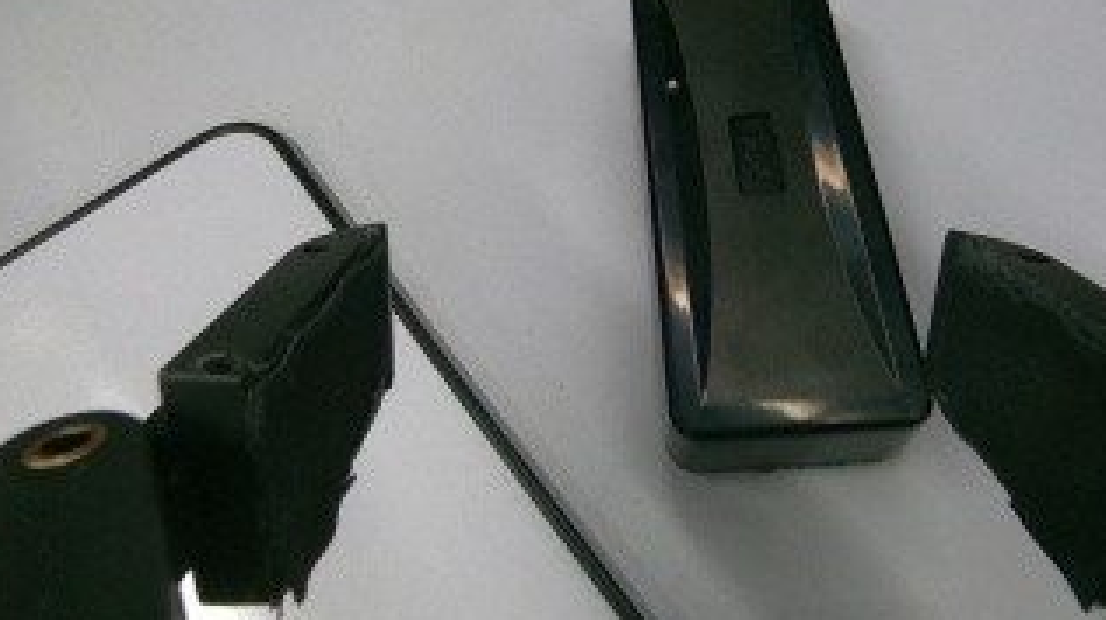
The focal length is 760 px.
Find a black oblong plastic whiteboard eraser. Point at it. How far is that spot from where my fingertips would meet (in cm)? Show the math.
Where the fingertips would meet: at (643, 257), depth ~ 11.2 cm
Black oblong plastic whiteboard eraser: at (799, 390), depth ~ 14.2 cm
Forward = object depth - fingertip depth = 14.2 - 11.2 = 3.0 cm
Right of the fingertips ~ 3.2 cm
Down from the fingertips ~ 2.7 cm
Total distance = sqrt(forward**2 + right**2 + down**2) = sqrt(3.0**2 + 3.2**2 + 2.7**2) = 5.2 cm
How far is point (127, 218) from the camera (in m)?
0.209
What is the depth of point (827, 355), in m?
0.145
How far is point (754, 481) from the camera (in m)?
0.160
